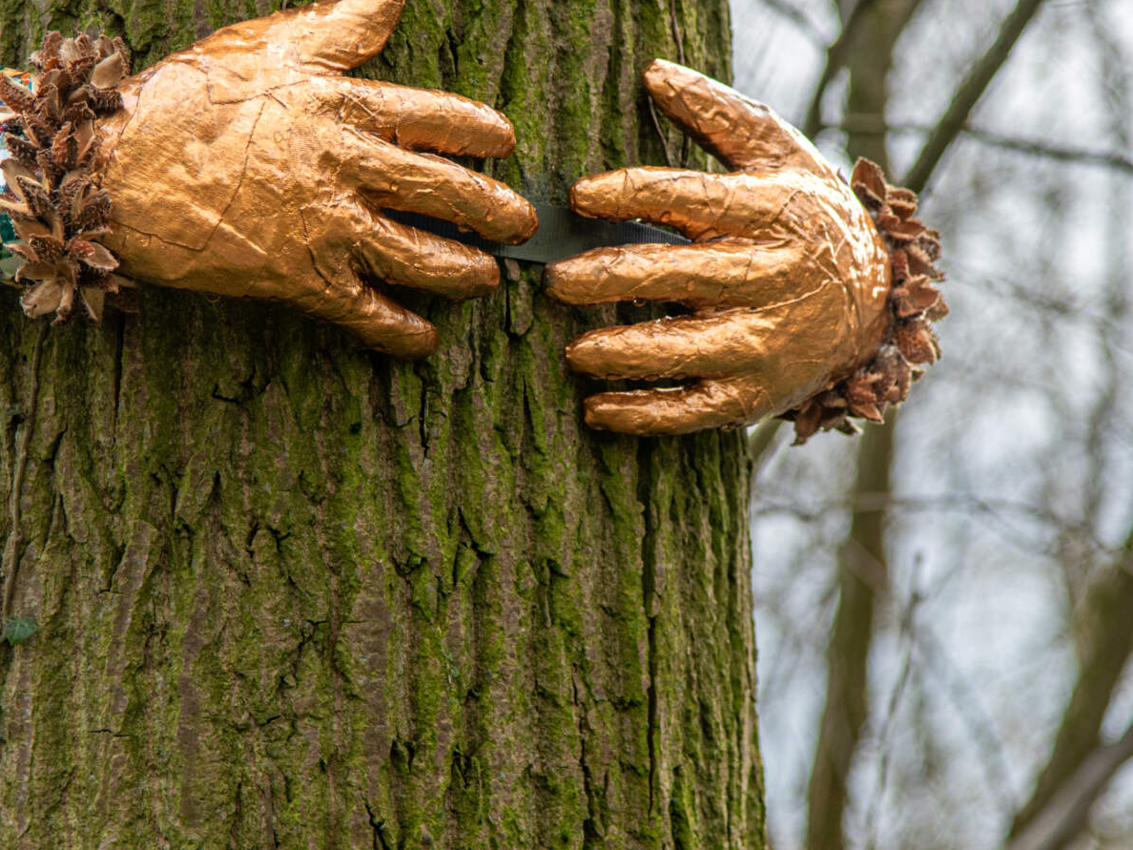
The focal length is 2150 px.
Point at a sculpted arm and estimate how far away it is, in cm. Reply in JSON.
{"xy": [86, 174], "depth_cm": 94.9}
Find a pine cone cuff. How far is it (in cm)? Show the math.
Pixel: (64, 176)
Edge pixels: (64, 37), (64, 318)
Size in pixels = 318 - 37 = 281 px
Actual size ≈ 12.4 cm
Depth = focal length · actual size / size in pixels = 2150 · 12.4 / 281 = 94.9 cm
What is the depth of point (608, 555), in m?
1.052
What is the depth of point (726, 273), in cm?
103.4
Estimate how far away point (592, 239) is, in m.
1.042
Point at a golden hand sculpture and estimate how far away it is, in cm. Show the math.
Pixel: (258, 174)
Edge pixels: (5, 169), (532, 208)
Size in pixels = √((532 - 5)² + (208 - 169)²) = 528 px
Actual size ≈ 23.5 cm
Depth = focal length · actual size / size in pixels = 2150 · 23.5 / 528 = 95.7 cm
